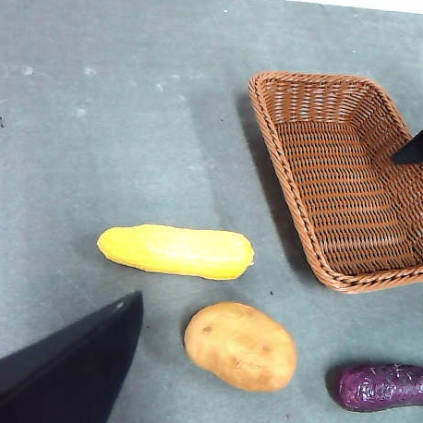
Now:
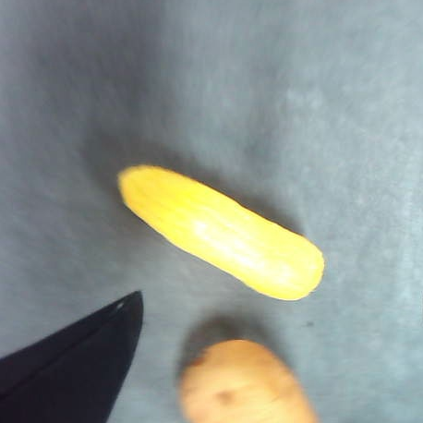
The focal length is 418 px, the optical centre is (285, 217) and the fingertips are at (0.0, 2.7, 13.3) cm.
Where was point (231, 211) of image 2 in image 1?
[172, 232]
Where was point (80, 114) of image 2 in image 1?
[65, 226]
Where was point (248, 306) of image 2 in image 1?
[218, 295]
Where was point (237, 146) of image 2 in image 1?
[168, 207]
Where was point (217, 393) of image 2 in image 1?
[202, 329]
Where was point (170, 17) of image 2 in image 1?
[99, 158]
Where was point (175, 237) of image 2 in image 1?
[142, 261]
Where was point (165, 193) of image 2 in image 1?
[125, 236]
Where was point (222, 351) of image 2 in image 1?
[200, 312]
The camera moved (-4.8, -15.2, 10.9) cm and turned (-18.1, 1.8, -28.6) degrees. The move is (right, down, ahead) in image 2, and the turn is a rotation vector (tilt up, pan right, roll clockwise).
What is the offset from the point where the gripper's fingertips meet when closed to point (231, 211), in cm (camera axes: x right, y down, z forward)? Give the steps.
Match in image 1: (172, 232)
Lens distortion: small
With the camera's turn undone = (172, 232) rotated by (18.1, -1.8, 28.6) degrees = (192, 37)
Shift in y = 37 - 211 = -174 px
Pixels from centre = 37 - 217 = -180 px
Depth = (focal length × move down - pixels from centre × move ahead) / shift = (418 × (-15.2) - (-180) × 10.9) / (-174) = (-6353.6 - (-1962)) / (-174) = -4391.6 / (-174) = 25.2 cm
Right of the camera = (x - centre x) × depth / focal length = (231 - 285) × 25.2 / 418 = -3.3 cm
Down from the camera = (y - centre y) × depth / focal length = (211 - 217) × 25.2 / 418 = -0.4 cm
From the fingertips = (right, down, depth) - fingertips = (-3.3, -0.4, 25.2) - (0.0, 2.7, 13.3) = (-3.3, -3.1, 11.9) cm
Between the fingers? no
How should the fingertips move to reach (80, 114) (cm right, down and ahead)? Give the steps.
Match in image 1: (65, 226)
Lens distortion: small
With the camera's turn undone = (65, 226) rotated by (18.1, -1.8, 28.6) degrees = (88, -30)
Shift in y = -30 - 114 = -144 px
Pixels from centre = -30 - 217 = -247 px
Depth = (focal length × move down - pixels from centre × move ahead) / shift = (418 × (-15.2) - (-247) × 10.9) / (-144) = (-6353.6 - (-2692.3)) / (-144) = -3661.3 / (-144) = 25.4 cm
Right of the camera ≈ -12.3 cm
Down from the camera ≈ -6.2 cm
From the fingertips = (right, down, depth) - fingertips = (-12.3, -6.2, 25.4) - (0.0, 2.7, 13.3) = (-12.3, -8.9, 12.1) cm
Between the fingers? no
